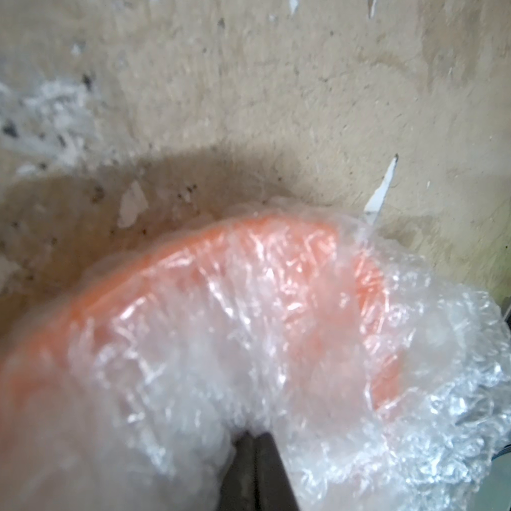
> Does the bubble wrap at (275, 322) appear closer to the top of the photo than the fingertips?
Yes.
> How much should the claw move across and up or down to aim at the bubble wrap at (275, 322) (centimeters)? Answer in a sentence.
Pointing the fingers straight at the bubble wrap at (275, 322) calls for a shift of 0.6 centimeters right and 3.5 centimeters up.
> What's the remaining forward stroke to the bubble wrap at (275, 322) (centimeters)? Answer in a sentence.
The forward offset of the bubble wrap at (275, 322) from the gripper's fingertips along the gripper's pointing direction is 0.9 centimeters.
